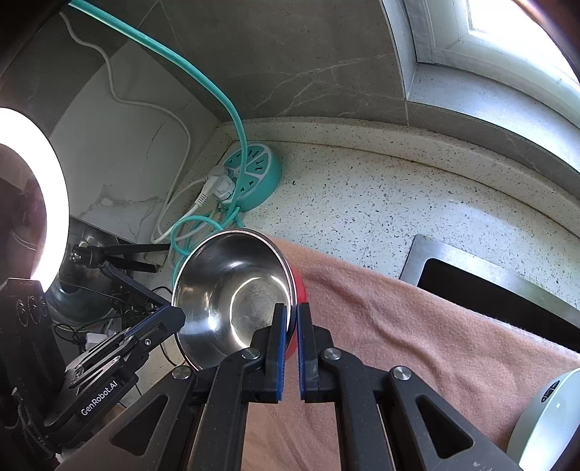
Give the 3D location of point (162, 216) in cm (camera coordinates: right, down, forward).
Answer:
(-21.6, -5.9, 32.9)

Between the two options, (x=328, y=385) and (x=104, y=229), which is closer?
(x=328, y=385)

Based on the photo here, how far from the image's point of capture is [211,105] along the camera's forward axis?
0.34 meters

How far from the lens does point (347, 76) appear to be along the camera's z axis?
180 millimetres

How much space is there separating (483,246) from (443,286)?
68 mm

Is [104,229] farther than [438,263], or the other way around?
[104,229]

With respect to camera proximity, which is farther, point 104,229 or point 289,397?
point 104,229

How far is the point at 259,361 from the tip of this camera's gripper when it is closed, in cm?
5.5

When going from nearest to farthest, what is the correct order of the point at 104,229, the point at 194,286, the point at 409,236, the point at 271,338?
the point at 271,338, the point at 194,286, the point at 409,236, the point at 104,229

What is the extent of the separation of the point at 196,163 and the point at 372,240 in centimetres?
34.5

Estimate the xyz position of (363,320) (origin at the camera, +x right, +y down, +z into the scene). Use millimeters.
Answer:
(63, 60, 183)

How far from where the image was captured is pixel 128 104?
232 millimetres

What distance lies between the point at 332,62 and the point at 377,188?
0.16 metres

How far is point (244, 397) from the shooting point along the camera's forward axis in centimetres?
6.2

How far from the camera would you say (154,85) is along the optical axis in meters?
0.25

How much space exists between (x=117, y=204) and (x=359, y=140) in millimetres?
392

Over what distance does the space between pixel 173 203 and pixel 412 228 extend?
1.266ft

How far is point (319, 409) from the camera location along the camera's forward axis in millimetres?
168

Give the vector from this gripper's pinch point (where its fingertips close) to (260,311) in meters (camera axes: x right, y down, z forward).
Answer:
(-0.025, 0.011, 0.043)

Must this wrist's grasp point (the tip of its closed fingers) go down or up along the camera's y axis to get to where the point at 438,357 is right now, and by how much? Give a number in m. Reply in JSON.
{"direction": "down", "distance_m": 0.052}

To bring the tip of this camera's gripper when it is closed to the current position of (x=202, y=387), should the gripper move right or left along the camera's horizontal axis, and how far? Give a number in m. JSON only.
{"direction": "left", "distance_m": 0.033}

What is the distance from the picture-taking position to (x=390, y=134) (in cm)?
21.9

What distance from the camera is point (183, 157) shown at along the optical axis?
362 mm

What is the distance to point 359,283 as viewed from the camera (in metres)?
0.19

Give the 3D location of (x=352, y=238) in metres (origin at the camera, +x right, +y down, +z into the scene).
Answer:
(0.070, -0.015, 0.248)

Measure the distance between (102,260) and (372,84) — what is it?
400 mm

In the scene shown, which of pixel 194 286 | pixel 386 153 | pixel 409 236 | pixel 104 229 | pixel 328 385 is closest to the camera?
pixel 328 385
